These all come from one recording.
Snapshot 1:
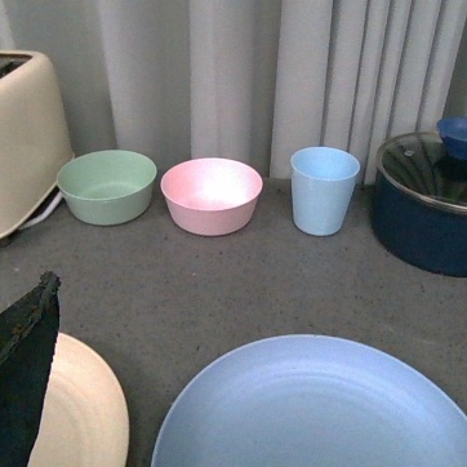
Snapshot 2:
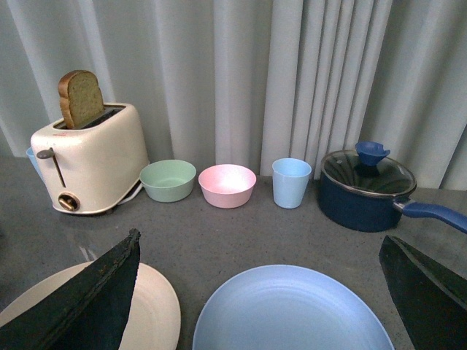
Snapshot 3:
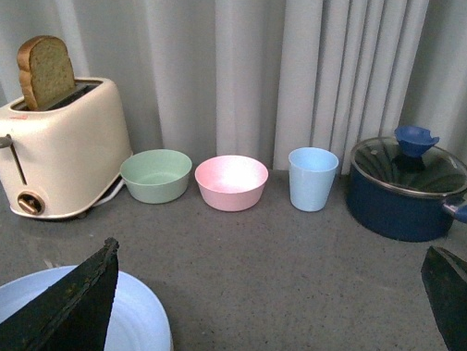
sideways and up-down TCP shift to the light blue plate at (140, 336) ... left by 104 mm and down by 252 mm
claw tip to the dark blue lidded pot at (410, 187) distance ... 445 mm
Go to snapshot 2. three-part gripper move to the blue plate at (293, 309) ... right by 70 mm, down by 272 mm and forward by 169 mm
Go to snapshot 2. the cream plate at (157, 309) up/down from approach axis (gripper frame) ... down by 258 mm
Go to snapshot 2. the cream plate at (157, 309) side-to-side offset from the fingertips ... left by 105 mm
